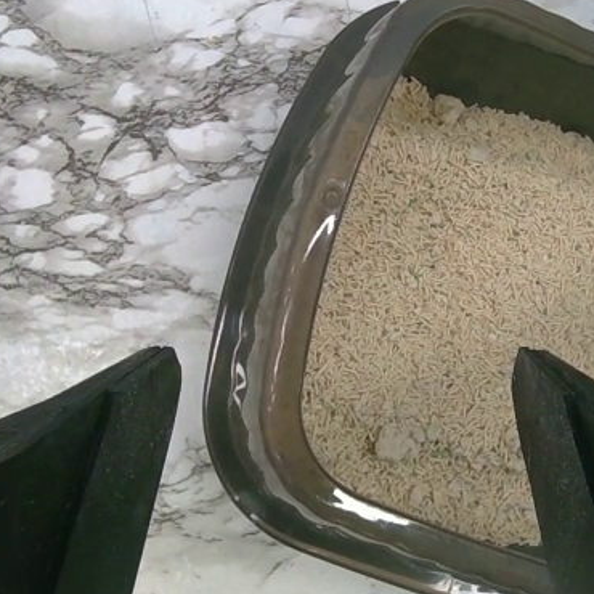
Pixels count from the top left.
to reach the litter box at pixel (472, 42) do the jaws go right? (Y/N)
Y
